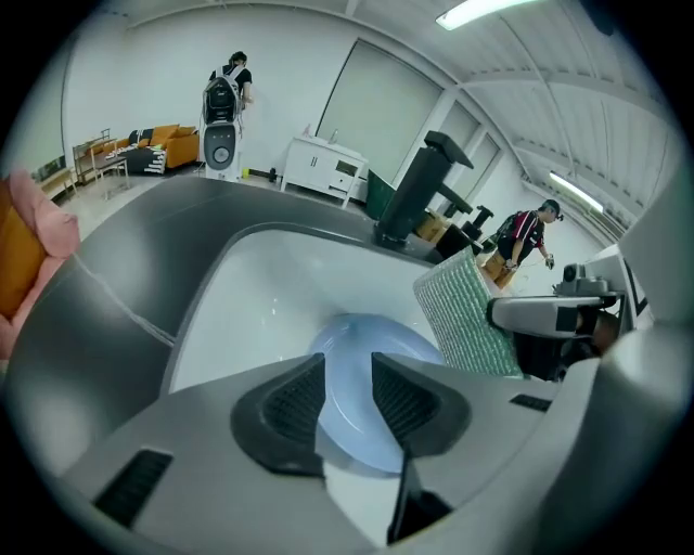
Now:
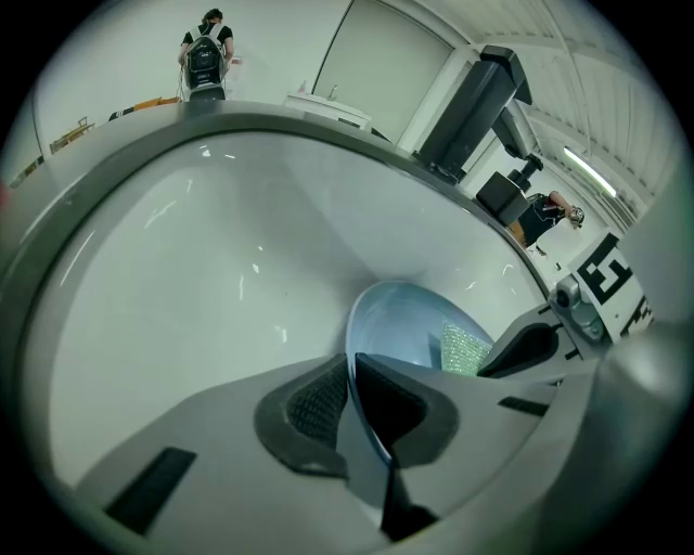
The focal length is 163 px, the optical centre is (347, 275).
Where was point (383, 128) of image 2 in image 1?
[379, 168]
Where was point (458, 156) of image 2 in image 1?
[403, 227]
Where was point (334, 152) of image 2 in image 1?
[312, 239]
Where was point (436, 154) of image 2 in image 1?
[386, 227]
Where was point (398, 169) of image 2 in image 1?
[354, 246]
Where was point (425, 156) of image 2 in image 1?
[379, 229]
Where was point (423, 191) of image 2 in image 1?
[373, 256]
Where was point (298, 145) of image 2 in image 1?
[291, 237]
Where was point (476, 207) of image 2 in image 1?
[422, 260]
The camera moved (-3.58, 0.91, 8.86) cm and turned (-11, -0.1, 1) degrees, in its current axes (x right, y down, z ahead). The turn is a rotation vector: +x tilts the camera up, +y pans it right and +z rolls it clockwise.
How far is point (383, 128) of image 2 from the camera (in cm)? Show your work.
In image 1: (379, 168)
Lens distortion: too large to triangulate
Depth by eye ≈ 197.5 cm
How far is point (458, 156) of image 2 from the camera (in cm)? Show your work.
In image 1: (403, 227)
Lens distortion: too large to triangulate
Depth by eye ≈ 13.7 cm
